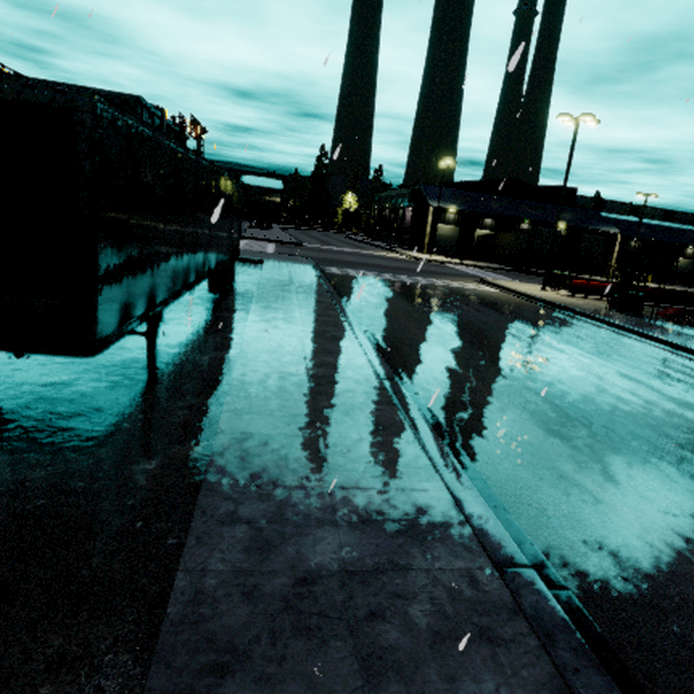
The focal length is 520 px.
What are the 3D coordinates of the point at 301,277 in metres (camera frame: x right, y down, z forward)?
(-1.88, -2.96, 22.19)

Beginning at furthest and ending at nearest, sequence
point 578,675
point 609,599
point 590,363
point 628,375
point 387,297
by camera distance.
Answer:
point 387,297 > point 590,363 > point 628,375 > point 609,599 > point 578,675

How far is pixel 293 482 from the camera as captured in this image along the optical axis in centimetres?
527

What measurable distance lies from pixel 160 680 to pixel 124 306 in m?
5.17

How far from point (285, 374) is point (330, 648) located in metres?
5.70

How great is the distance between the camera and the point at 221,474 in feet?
17.3

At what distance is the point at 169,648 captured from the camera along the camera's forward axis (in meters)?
3.19

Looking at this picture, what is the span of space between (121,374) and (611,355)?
1330cm

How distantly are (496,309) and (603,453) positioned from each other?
585 inches

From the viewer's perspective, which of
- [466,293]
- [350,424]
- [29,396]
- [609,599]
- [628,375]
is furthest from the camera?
[466,293]

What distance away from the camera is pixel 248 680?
3018 mm

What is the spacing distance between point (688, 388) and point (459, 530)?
34.3ft

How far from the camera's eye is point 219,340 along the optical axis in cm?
1223

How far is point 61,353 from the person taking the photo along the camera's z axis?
19.8 feet

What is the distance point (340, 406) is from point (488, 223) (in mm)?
61353

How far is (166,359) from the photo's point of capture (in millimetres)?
10311

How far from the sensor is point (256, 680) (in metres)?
3.02

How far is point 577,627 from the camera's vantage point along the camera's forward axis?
12.9 feet

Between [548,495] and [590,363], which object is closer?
[548,495]

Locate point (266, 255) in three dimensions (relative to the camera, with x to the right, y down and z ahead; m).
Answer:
(-4.71, -5.45, 30.89)

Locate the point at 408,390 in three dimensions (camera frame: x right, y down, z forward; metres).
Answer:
(1.13, 0.79, 9.28)

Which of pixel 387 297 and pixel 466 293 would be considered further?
pixel 466 293
